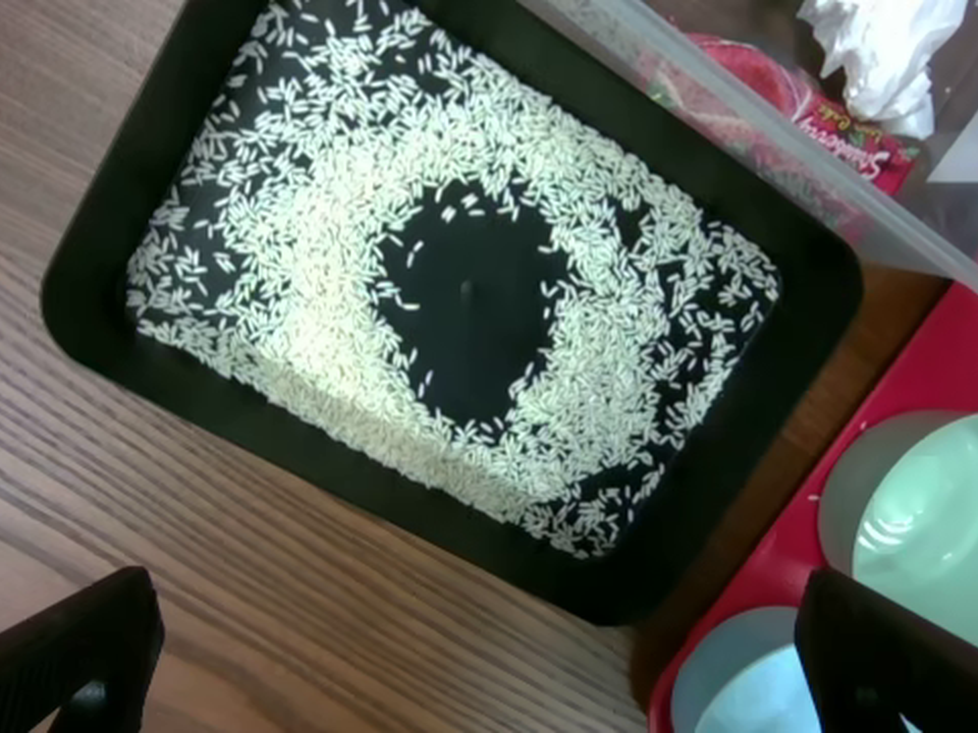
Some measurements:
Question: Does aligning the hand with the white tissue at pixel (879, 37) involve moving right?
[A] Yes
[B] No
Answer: A

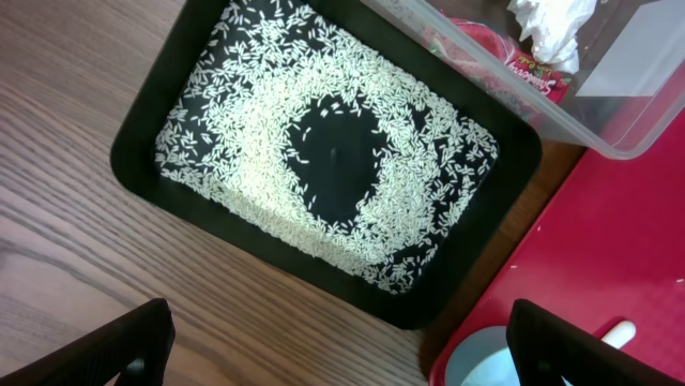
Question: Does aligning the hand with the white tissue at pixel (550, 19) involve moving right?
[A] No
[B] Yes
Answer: B

